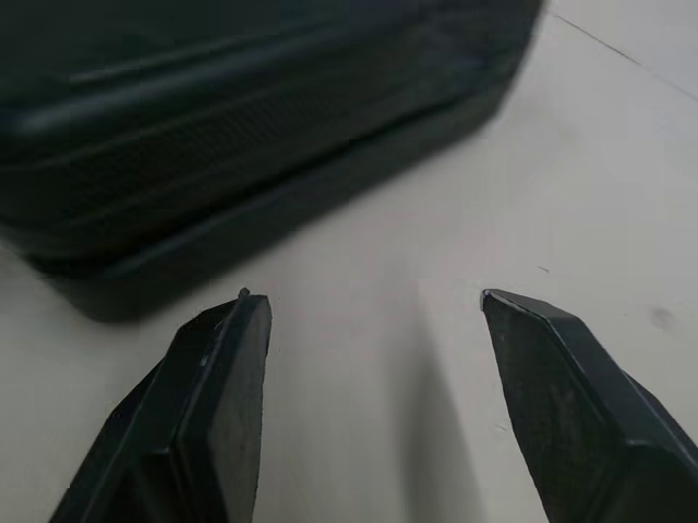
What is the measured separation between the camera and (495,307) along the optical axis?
10.0 centimetres

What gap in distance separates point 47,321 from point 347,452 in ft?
0.266

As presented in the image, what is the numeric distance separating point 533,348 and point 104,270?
0.326 feet

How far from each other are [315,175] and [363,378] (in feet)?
0.224

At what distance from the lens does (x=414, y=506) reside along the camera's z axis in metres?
0.100

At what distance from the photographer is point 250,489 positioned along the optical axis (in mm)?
69

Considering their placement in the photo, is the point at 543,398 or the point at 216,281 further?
the point at 216,281

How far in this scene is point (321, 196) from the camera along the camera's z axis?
0.149m

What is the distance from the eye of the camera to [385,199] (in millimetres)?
159

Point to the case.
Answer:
(251,121)

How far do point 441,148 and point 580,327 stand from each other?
12.8 cm

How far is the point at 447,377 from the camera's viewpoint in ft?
0.390

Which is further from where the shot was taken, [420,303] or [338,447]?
[420,303]

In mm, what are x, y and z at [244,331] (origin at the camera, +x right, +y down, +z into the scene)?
(-18, 11, 72)

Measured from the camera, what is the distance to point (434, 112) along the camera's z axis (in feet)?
0.543

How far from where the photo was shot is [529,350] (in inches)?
3.09

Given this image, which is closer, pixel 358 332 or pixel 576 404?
pixel 576 404

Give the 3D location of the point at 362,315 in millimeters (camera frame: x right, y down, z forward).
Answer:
(3, 15, 128)
